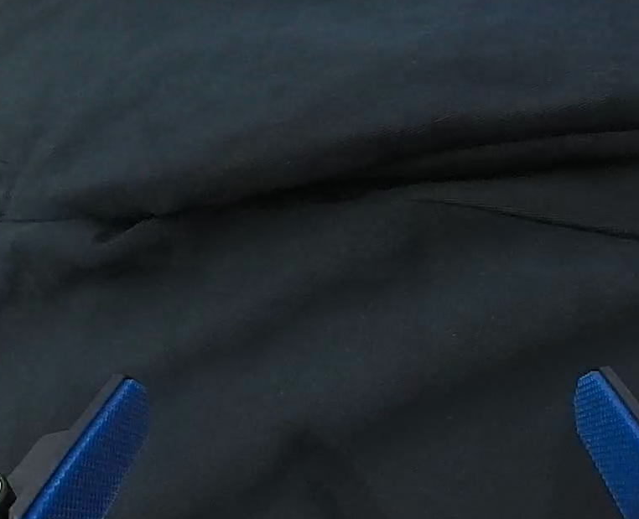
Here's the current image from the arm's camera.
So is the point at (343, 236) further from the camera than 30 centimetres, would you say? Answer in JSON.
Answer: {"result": false}
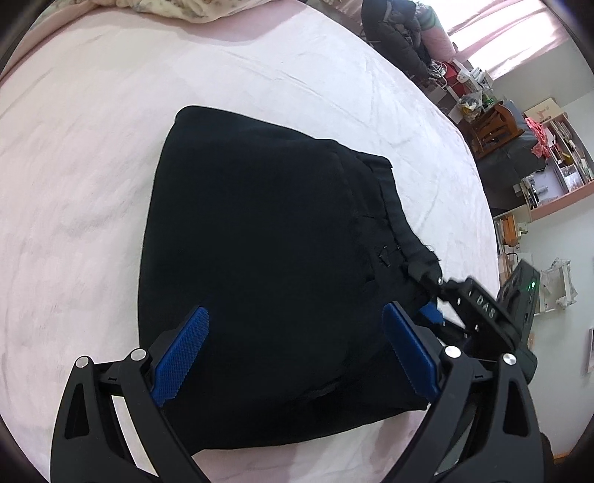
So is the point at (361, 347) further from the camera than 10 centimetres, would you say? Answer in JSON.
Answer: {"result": true}
